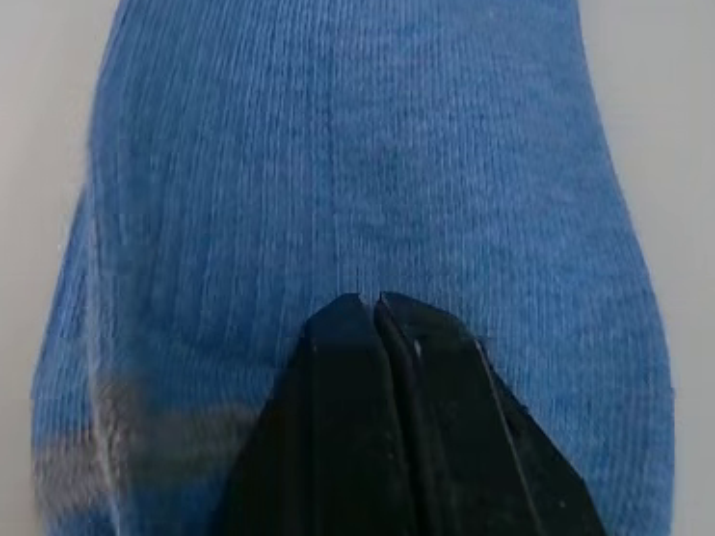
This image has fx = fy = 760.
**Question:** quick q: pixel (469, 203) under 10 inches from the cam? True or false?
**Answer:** true

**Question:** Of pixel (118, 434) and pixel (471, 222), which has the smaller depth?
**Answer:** pixel (118, 434)

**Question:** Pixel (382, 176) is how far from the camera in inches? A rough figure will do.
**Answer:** 4

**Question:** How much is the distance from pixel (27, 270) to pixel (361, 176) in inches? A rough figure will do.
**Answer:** 2

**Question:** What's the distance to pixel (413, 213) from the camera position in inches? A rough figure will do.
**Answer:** 4

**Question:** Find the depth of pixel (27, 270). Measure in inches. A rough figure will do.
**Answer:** 4

